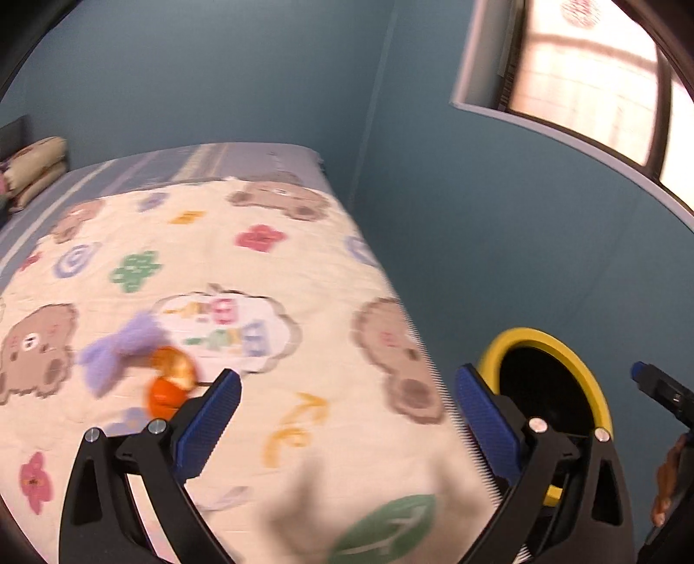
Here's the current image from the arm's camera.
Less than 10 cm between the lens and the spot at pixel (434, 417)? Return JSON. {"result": false}
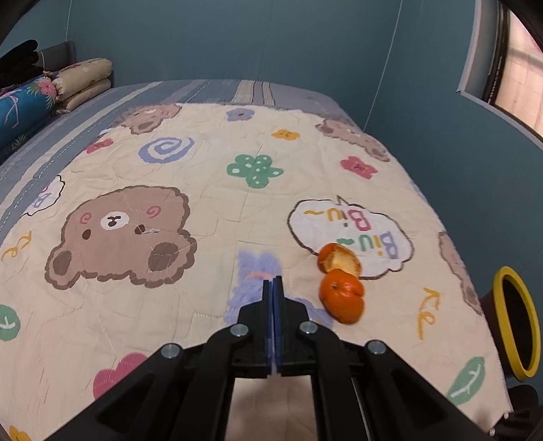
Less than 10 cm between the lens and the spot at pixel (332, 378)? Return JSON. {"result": true}
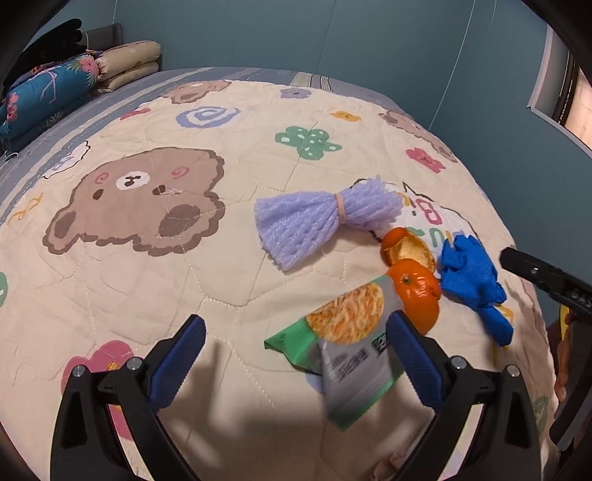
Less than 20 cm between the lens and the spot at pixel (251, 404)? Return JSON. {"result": true}
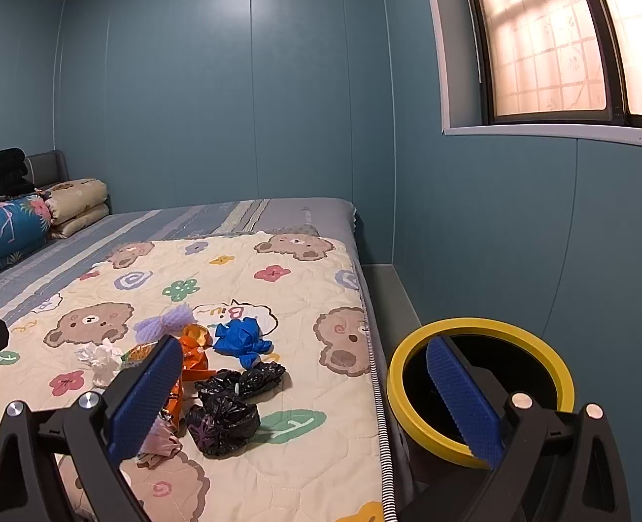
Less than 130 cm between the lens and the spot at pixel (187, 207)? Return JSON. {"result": false}
